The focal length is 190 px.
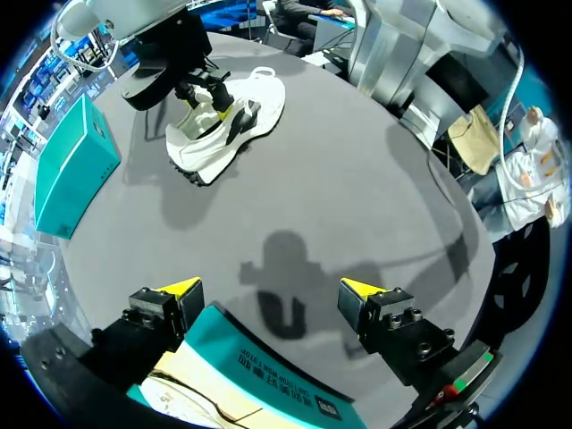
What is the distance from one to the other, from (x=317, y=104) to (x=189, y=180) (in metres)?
0.335

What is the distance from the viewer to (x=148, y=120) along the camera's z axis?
0.373m

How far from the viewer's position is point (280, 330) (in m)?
0.269

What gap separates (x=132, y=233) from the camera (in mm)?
297

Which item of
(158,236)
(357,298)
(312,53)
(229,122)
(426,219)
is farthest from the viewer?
(312,53)

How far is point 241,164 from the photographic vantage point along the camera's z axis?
0.342 meters

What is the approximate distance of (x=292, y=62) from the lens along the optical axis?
0.446 m

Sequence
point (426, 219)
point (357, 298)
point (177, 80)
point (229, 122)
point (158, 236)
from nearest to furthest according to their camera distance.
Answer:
point (357, 298) → point (177, 80) → point (229, 122) → point (158, 236) → point (426, 219)

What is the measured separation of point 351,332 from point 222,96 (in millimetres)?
427

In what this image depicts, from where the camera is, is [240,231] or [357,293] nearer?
[357,293]

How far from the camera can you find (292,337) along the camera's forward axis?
266 millimetres

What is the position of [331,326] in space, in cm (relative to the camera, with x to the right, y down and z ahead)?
(8.6, 19.1, 27.3)

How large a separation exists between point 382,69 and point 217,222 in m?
0.784

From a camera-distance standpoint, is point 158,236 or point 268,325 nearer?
point 268,325

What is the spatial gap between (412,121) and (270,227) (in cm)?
88.8

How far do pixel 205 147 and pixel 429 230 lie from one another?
471 mm

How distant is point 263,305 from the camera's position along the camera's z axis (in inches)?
11.01

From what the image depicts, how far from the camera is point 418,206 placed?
0.335m

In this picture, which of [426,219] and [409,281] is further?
[426,219]

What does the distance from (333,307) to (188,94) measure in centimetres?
42.5

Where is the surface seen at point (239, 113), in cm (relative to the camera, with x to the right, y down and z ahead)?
(-6.9, -16.8, 27.7)

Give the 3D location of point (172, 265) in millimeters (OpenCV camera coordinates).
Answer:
(-190, 91, 288)

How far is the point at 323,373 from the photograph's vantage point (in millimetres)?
246
